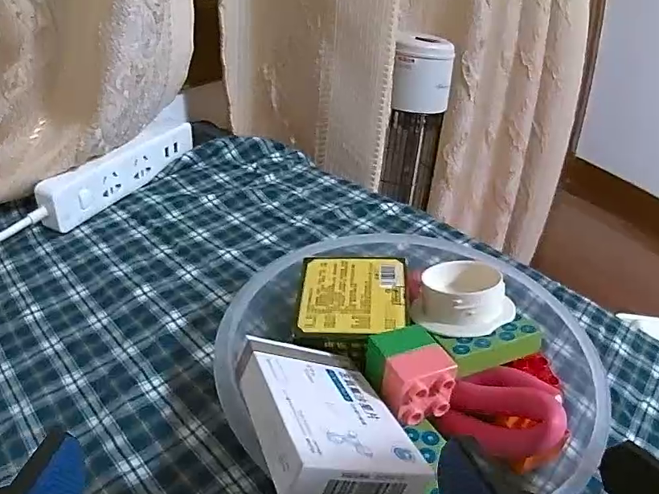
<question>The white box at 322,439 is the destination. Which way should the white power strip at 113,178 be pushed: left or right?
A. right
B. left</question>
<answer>A. right</answer>
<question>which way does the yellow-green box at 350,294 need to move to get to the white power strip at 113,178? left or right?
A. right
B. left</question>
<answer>B. left</answer>
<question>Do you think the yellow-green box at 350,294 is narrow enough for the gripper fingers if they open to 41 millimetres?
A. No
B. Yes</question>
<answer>A. No</answer>
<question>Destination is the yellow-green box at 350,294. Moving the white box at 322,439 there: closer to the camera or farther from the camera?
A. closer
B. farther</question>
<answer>B. farther</answer>
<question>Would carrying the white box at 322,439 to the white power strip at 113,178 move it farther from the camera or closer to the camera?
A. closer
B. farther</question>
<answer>B. farther</answer>
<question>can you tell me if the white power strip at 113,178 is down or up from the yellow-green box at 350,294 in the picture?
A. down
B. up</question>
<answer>B. up</answer>
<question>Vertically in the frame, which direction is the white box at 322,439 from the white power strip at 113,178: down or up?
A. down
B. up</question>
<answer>A. down</answer>
